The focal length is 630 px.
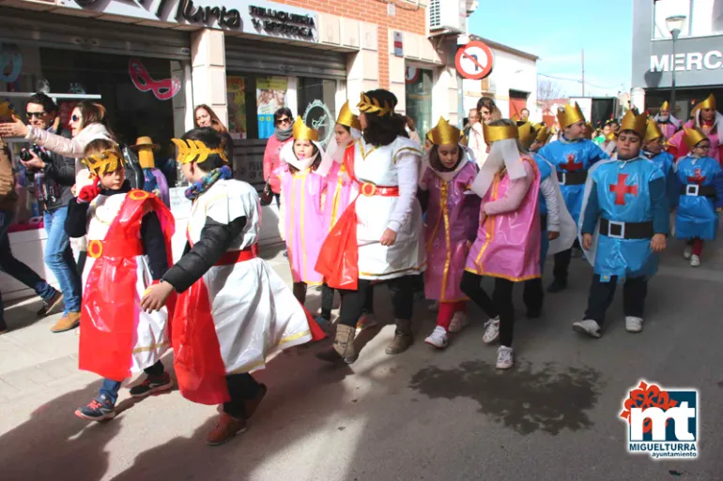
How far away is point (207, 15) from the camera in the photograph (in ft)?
25.2

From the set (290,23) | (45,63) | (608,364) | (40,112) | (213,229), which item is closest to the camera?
(213,229)

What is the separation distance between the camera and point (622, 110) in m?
19.3

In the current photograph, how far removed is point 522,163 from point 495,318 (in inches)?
48.5

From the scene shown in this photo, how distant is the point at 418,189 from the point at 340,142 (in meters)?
0.74

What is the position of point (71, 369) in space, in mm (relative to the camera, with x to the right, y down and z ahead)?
(-2029, 908, 4430)

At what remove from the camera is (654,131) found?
6609mm

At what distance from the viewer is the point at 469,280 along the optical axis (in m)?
4.46

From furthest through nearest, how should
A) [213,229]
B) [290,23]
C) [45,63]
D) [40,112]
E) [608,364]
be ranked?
[290,23] > [45,63] > [40,112] > [608,364] > [213,229]

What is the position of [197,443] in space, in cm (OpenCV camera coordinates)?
(-87, 108, 335)

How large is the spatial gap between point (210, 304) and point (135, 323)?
0.56m

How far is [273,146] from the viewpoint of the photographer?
707 cm

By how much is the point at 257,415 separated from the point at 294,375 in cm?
65

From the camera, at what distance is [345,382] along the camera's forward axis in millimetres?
4133

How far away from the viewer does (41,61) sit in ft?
21.6

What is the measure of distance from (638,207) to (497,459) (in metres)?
2.53

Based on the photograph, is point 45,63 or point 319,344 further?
point 45,63

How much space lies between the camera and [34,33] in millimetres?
6371

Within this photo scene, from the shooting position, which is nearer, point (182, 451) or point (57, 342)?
point (182, 451)

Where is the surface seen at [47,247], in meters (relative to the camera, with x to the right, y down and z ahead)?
(-2.66, 0.06, 5.35)

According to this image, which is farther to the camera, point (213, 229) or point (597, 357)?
point (597, 357)

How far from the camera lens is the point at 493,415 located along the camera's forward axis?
3.55 metres

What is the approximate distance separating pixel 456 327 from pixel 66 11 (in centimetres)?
502
